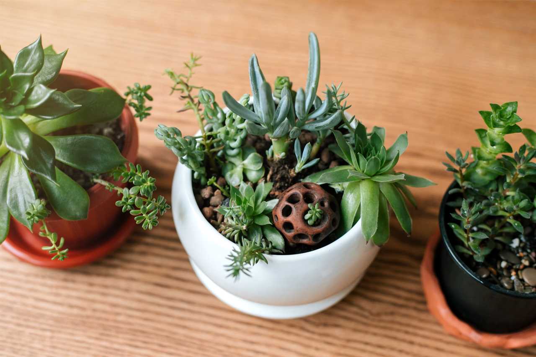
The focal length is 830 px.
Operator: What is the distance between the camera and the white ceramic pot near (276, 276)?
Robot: The white ceramic pot near (276, 276) sits about 54.0 cm away.
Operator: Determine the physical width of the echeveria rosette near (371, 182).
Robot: I'd put it at 8.3 cm.
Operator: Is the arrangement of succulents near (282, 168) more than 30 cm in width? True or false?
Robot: False
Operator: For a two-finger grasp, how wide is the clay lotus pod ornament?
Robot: About 4.2 cm across.
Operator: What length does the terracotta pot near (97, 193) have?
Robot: I'd put the terracotta pot near (97, 193) at 12.4 cm.
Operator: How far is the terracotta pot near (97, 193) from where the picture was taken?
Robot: Roughly 57.6 cm.
